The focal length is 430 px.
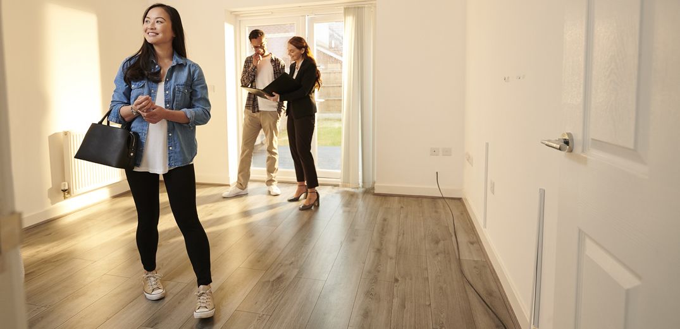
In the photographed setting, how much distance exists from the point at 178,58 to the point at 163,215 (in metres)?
2.10

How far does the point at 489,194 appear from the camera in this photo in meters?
2.79

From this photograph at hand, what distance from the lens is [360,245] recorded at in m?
2.90

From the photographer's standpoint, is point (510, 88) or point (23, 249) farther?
point (23, 249)

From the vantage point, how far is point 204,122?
1920mm

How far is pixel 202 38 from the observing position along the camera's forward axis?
4.81 m

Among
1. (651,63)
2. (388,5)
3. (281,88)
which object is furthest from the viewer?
(388,5)

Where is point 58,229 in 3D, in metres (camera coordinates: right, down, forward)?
(-2.15, 0.50, 3.28)

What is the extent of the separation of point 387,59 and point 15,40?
3.13 meters

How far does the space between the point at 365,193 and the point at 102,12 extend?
3.13m

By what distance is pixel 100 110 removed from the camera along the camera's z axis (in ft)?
13.7

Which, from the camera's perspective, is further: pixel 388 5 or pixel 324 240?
pixel 388 5

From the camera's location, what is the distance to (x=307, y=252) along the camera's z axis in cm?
276

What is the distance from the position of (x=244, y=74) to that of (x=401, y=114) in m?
1.61

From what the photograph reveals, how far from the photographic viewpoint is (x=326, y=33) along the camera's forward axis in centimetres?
482

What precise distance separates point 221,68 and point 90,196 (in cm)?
188

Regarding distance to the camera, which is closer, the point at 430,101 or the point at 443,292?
the point at 443,292

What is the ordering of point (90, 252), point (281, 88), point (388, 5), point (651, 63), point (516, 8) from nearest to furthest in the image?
point (651, 63)
point (516, 8)
point (90, 252)
point (281, 88)
point (388, 5)

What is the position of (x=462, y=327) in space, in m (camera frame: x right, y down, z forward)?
(0.53, 0.71, 1.85)

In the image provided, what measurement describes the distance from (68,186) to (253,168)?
2001 millimetres

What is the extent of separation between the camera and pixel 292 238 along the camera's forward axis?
303cm

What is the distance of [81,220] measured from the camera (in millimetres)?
3514

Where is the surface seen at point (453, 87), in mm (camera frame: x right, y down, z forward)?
(1114, -759, 4211)
